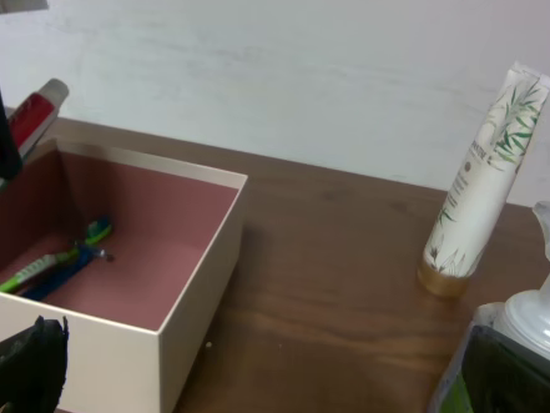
The z-distance from the camera to the spot at (404, 179) is 23.5 in.
Looking through the camera, the spot at (494, 290) is about 16.0 in away.
Seen from the camera, the spot at (125, 310) lies at a depth of 12.5 in.
When the spot at (227, 161) and the spot at (197, 328) are compared by camera distance, the farther is the spot at (227, 161).
The camera is separated from the spot at (10, 26) by 23.0 in.
Looking through the camera, the spot at (450, 265) is about 14.3 in away.
